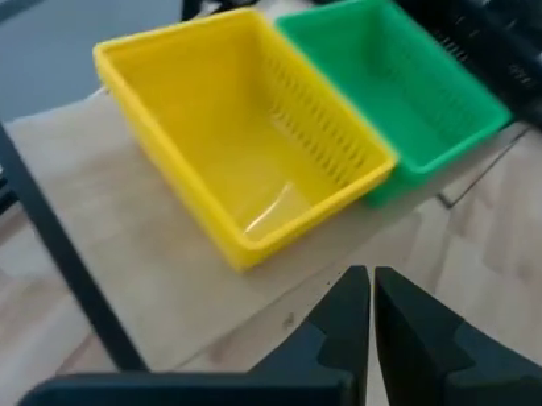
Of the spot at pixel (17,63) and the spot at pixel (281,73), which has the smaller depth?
The spot at pixel (281,73)
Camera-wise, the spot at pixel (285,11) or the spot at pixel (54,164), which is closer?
The spot at pixel (54,164)
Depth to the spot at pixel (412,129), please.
0.343 metres
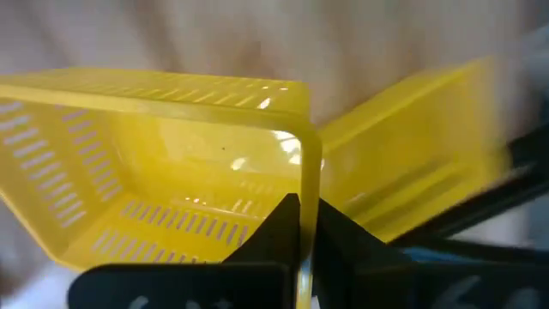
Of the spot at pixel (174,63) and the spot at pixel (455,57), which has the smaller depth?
The spot at pixel (174,63)
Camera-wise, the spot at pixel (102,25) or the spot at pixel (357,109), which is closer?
The spot at pixel (102,25)
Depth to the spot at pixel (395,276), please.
0.040 metres
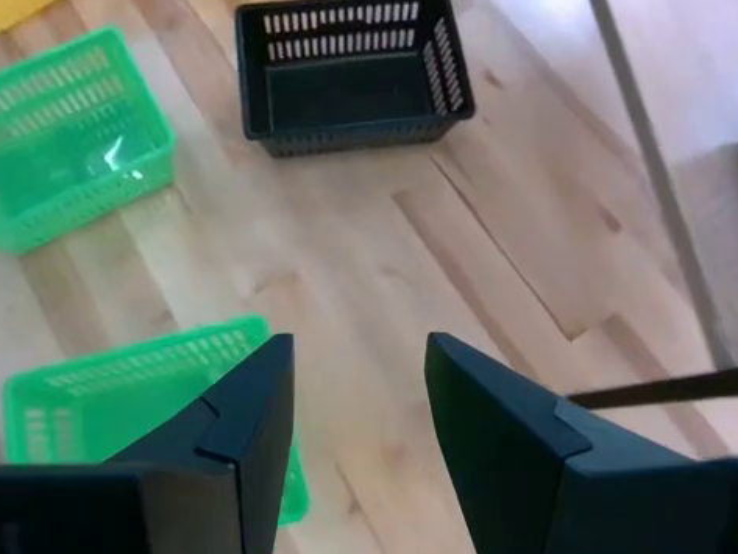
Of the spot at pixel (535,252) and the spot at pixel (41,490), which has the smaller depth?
The spot at pixel (41,490)
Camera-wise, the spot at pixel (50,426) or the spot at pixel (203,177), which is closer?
The spot at pixel (50,426)
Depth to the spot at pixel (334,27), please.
0.386 metres
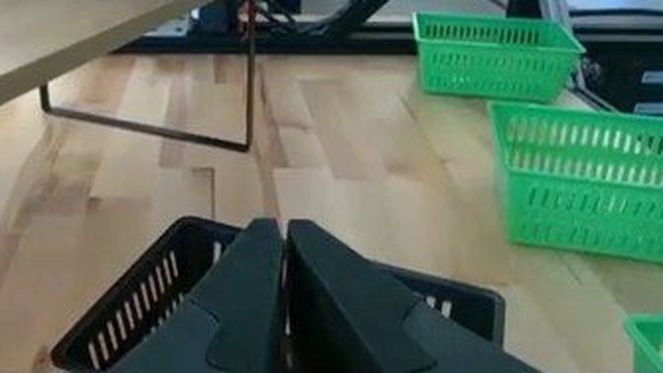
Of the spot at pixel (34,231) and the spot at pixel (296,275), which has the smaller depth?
The spot at pixel (296,275)
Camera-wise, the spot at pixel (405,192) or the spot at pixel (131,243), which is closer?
The spot at pixel (131,243)
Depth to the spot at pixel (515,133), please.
0.496 metres
